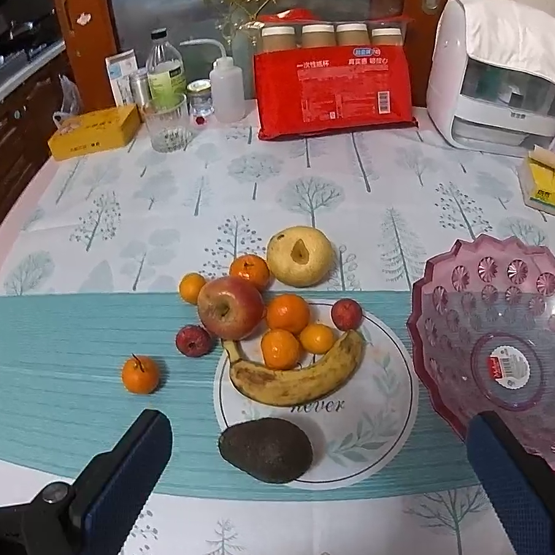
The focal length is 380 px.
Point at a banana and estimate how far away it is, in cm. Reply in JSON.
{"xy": [278, 388], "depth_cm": 33.9}
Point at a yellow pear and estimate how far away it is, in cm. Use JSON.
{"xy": [298, 252], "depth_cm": 40.9}
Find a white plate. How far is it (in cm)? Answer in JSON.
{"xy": [359, 427], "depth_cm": 35.0}
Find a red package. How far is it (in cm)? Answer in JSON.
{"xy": [322, 89], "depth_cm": 55.3}
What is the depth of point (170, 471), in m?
0.317
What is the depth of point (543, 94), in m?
0.510
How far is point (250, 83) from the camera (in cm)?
65.9
